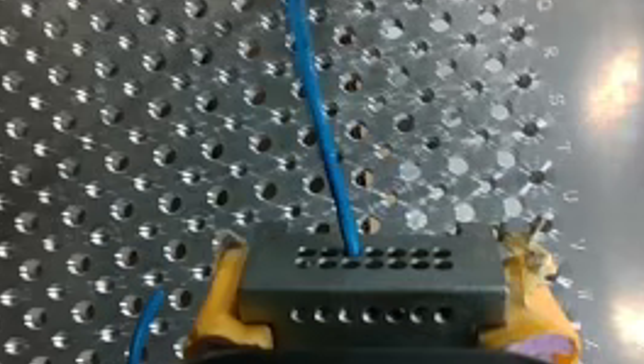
Question: Between point 179,201 and the black connector @ 374,284, which is further from where the shot was taken?
Answer: Point 179,201

Question: From the camera, how far is point 635,13?
Answer: Approximately 30 cm

Question: Depth estimate for point 37,196, please.
Answer: Approximately 32 cm

Question: Could you estimate how far point 362,296 is from the camera?
Answer: Approximately 11 cm

Question: Not the pixel distance, the real one: how far is the black connector @ 374,284 from point 284,252?
Answer: Approximately 2 cm

Question: Has point 308,130 got more than 50 cm of space between it and the camera?
Answer: No

Question: Determine the distance from point 635,13 to point 179,201.
Answer: Approximately 21 cm

Question: Point 315,323: less than 6 cm from camera?
Answer: No

